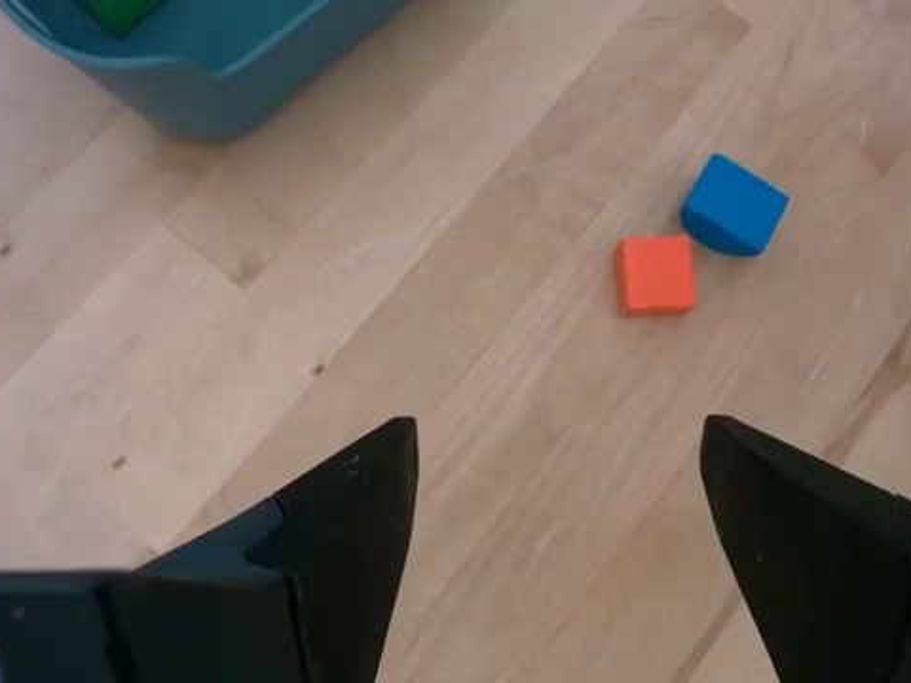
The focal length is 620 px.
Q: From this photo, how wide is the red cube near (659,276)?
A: 3.1 cm.
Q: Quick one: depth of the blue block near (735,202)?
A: 25.0 cm.
